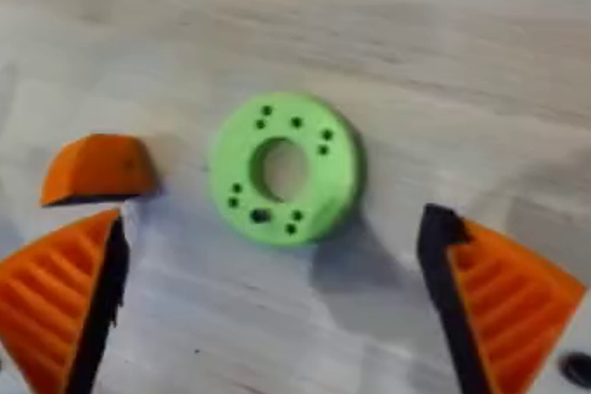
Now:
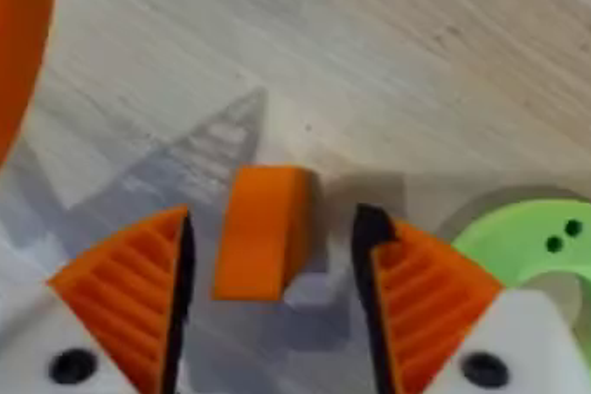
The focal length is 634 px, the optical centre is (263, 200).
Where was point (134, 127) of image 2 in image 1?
[41, 148]
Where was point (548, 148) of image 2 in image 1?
[255, 69]
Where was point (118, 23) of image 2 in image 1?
[16, 93]
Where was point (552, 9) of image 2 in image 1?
out of view
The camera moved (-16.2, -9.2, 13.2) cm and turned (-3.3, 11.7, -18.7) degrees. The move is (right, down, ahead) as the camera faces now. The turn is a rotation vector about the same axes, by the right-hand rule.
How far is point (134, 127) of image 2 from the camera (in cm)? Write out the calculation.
Match in image 1: (41, 148)
Lens distortion: small
Without the rotation = (41, 148) rotated by (3.3, -11.7, 18.7) degrees = (-79, 6)
Parallax in x = -79 - 134 = -213 px
Pixels from centre = -79 - 263 = -342 px
Depth = (focal length * move right - pixels from centre * move ahead) / parallax = (634 * (-16.2) - (-342) * 13.2) / (-213) = (-10270.8 - (-4514.4)) / (-213) = -5756.4 / (-213) = 27.0 cm
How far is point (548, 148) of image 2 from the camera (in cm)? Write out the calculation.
Match in image 1: (255, 69)
Lens distortion: small
Without the rotation = (255, 69) rotated by (3.3, -11.7, 18.7) degrees = (175, 12)
Parallax in x = 175 - 548 = -373 px
Pixels from centre = 175 - 263 = -88 px
Depth = (focal length * move right - pixels from centre * move ahead) / parallax = (634 * (-16.2) - (-88) * 13.2) / (-373) = (-10270.8 - (-1161.6)) / (-373) = -9109.2 / (-373) = 24.4 cm
